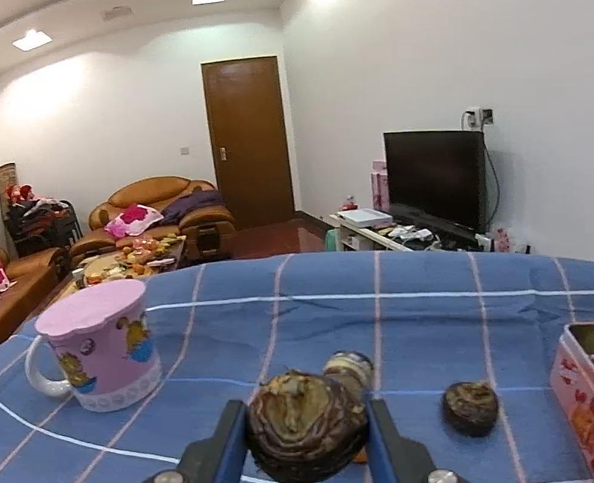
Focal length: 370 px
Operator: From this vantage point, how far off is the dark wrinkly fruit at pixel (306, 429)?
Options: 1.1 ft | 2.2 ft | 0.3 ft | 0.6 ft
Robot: 0.3 ft
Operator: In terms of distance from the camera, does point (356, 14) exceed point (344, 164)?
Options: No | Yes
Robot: No
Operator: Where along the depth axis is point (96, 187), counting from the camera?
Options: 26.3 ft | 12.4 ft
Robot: 12.4 ft
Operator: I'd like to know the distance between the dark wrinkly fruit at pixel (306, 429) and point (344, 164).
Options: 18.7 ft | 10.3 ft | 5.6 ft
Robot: 10.3 ft
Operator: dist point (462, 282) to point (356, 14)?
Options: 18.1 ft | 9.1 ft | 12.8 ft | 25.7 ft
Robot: 9.1 ft
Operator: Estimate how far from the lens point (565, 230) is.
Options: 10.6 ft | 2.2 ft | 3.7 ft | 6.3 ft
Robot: 3.7 ft
